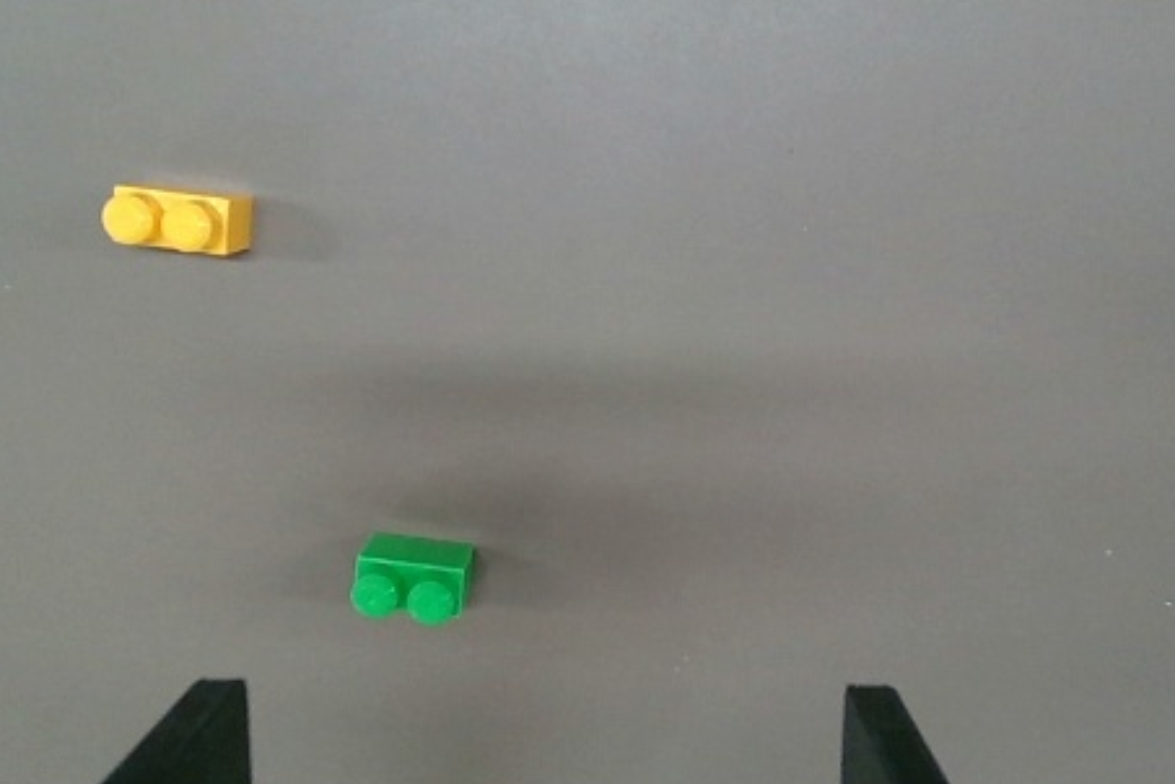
Question: Give an estimate of the distance between the green two-stud brick near (413, 577) and the yellow block near (177, 219). Measure in mm. Answer in a sentence.
Answer: The vector from the green two-stud brick to the yellow block has a length of 237 millimeters.

Question: Tell me the width of the green two-stud brick in the real world. Measure in mm. Tell me briefly.
Answer: The green two-stud brick measures 68 millimeters across.

Question: In this picture, how far from the camera is the yellow block (mm)? Tell me briefly.
Answer: The scene depth at the yellow block is 531 millimeters.

